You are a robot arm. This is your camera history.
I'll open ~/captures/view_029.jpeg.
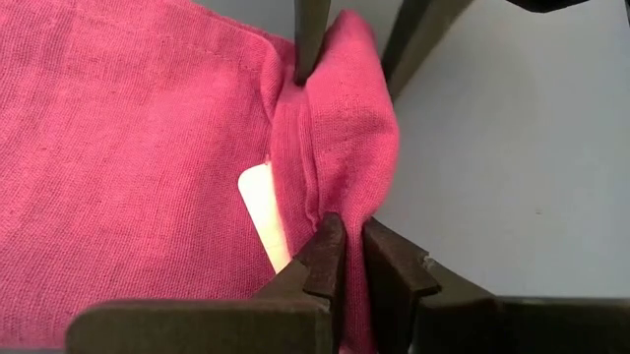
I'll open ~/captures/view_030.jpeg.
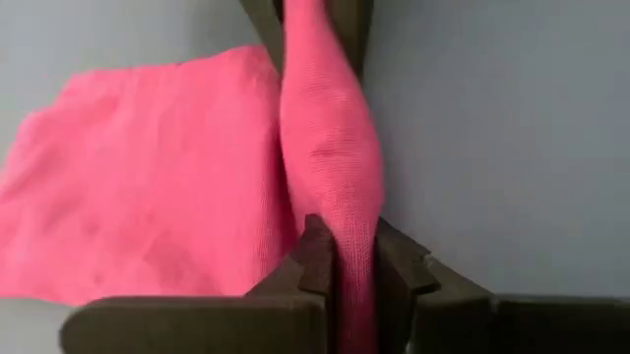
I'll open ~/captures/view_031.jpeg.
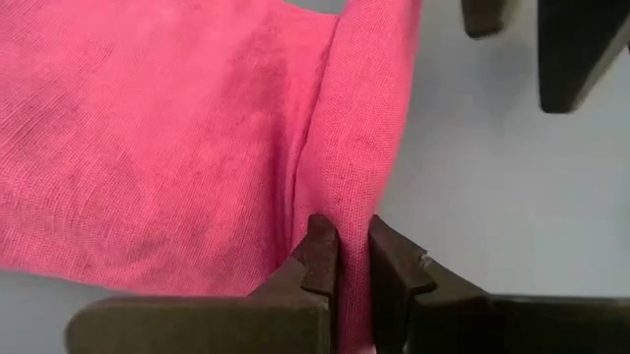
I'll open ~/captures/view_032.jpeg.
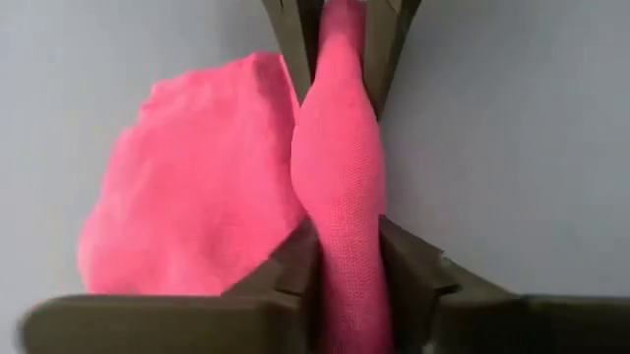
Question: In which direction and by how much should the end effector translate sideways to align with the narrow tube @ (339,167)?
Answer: Roughly 0.4 cm left for the narrow tube @ (339,167).

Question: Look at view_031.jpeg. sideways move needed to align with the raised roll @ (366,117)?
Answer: Maybe 0.6 cm right.

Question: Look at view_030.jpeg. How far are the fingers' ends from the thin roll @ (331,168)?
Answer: Close to 2.7 cm.

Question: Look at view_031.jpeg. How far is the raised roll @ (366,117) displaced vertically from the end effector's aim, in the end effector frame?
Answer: Around 3.9 cm up, I think.

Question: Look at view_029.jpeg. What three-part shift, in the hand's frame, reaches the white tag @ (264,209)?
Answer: 3.0 cm left, 0.5 cm up and 1.0 cm forward to reach the white tag @ (264,209).

